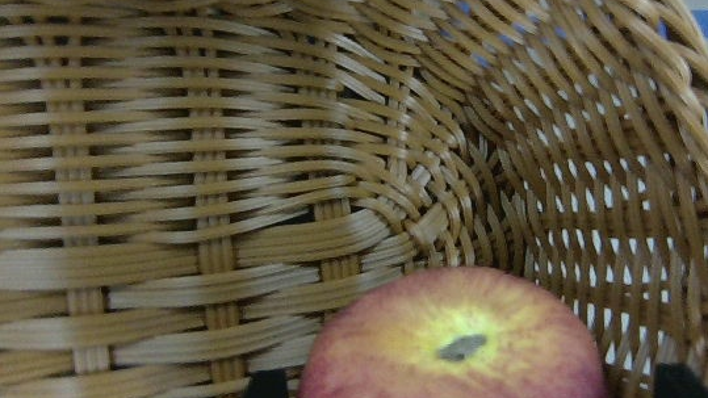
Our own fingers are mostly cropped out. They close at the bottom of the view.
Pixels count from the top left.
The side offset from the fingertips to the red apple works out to 4 mm to the left.
